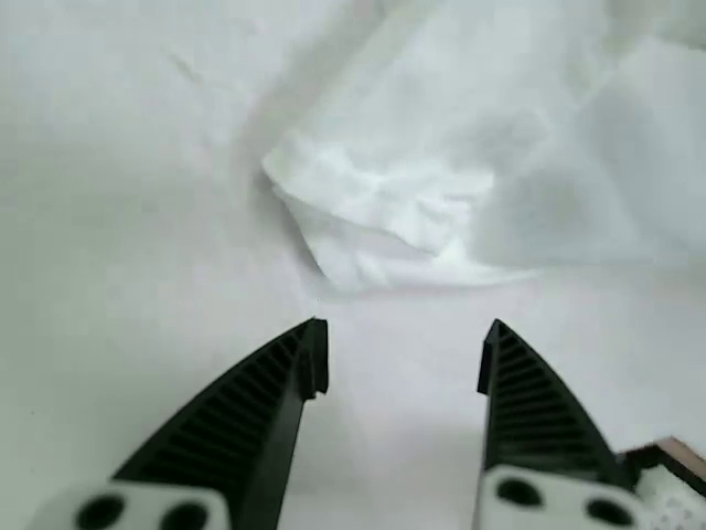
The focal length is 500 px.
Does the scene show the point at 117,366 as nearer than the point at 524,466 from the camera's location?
No

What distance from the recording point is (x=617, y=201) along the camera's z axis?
0.192 metres

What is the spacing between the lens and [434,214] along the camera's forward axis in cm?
19.7

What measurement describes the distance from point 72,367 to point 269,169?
13.2 centimetres

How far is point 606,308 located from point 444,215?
0.259ft

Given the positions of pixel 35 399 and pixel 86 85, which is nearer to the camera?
pixel 86 85

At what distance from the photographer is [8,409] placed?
0.784 ft

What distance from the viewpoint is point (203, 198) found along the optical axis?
0.199 m

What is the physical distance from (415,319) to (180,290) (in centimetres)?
10.1

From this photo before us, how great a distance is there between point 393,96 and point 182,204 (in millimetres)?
93

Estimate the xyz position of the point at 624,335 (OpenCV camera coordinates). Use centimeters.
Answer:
(11.4, 3.0, 21.1)

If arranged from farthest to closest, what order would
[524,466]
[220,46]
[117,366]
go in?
[117,366] → [220,46] → [524,466]

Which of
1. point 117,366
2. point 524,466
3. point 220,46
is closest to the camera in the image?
point 524,466

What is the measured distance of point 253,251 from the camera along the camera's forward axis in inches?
8.09

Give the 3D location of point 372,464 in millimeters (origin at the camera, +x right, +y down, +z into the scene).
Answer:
(9, 96, 240)

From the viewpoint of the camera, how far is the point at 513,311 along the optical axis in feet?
0.687

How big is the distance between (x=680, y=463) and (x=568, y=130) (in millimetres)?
164

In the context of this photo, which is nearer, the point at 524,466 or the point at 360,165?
the point at 524,466

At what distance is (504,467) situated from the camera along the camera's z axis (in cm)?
8.0

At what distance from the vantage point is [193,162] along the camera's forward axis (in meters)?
0.194

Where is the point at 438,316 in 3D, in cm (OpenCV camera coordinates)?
(3.6, 2.3, 21.2)

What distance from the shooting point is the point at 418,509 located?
0.248 m

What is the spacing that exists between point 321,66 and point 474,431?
0.171 meters
